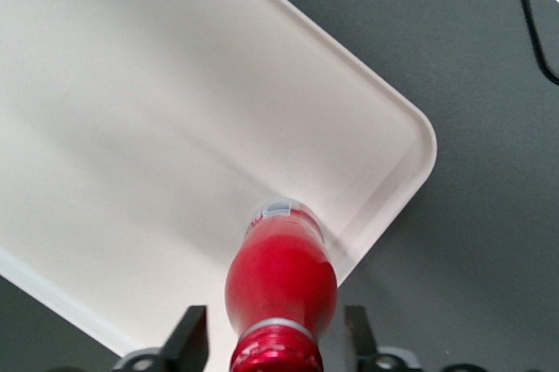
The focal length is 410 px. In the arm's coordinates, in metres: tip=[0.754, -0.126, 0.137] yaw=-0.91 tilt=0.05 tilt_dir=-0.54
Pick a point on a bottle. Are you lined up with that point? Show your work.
Bottle: pixel (281, 285)
Going straight down, the gripper lands at: (270, 325)
Gap right in the picture ≈ 0.004 m
Gap up in the picture ≈ 0.013 m
Picture right, in the arm's axes = (cos(yaw), sin(yaw)) = (cos(-0.91), sin(-0.91)) = (0.614, -0.790)
Picture up, in the arm's axes = (-sin(yaw), cos(yaw)) = (0.790, 0.614)
Move = gap right × picture right + gap up × picture up = 0.004 × (0.614, -0.790) + 0.013 × (0.790, 0.614) = (0.013, 0.005) m
New position = tip + move = (0.754, -0.126) + (0.013, 0.005) = (0.767, -0.121) m
Length of the move = √(0.013² + 0.005²) = 0.014 m
Lined up (within 0.02 m)? 0.014 < 0.02, so yes
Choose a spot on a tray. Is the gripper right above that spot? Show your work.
Tray: pixel (109, 110)
Going straight down, the gripper lands at: (270, 325)
Gap right in the picture ≈ -0.108 m
Gap up in the picture ≈ 0.091 m
Picture right, in the arm's axes = (cos(yaw), sin(yaw)) = (cos(-0.91), sin(-0.91)) = (0.614, -0.790)
Picture up, in the arm's axes = (-sin(yaw), cos(yaw)) = (0.790, 0.614)
Move = gap right × picture right + gap up × picture up = -0.108 × (0.614, -0.790) + 0.091 × (0.790, 0.614) = (0.006, 0.141) m
New position = tip + move = (0.754, -0.126) + (0.006, 0.141) = (0.760, 0.015) m
Length of the move = √(0.006² + 0.141²) = 0.141 m
Lined up (within 0.02 m)? 0.141 ≥ 0.02, so no
